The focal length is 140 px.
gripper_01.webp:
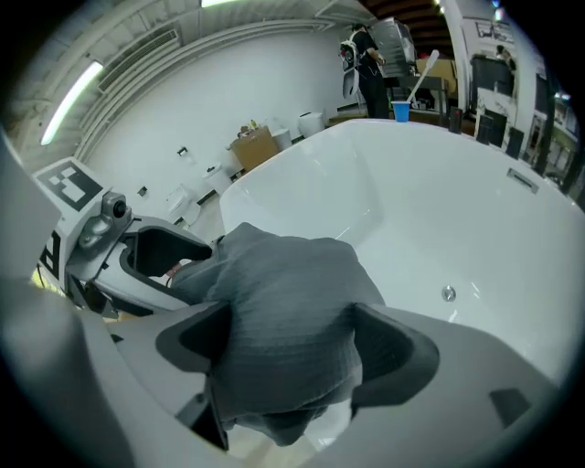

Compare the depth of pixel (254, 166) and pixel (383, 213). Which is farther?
pixel (254, 166)
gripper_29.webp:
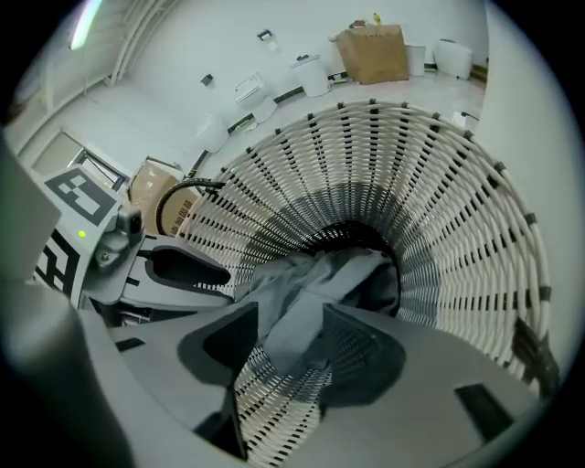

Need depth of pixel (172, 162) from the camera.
about 1.80 metres
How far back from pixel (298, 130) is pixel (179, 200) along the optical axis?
about 0.66 metres
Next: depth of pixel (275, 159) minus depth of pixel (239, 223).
about -0.08 metres
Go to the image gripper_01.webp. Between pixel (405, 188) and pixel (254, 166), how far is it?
about 2.03 metres
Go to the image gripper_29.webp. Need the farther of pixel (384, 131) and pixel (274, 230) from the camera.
pixel (274, 230)
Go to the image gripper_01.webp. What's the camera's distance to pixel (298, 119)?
about 2.31 metres
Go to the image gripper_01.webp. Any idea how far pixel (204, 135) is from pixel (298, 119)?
about 1.85 metres
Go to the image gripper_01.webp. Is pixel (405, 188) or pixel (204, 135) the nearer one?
pixel (405, 188)
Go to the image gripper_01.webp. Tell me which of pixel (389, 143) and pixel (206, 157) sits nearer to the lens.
pixel (389, 143)
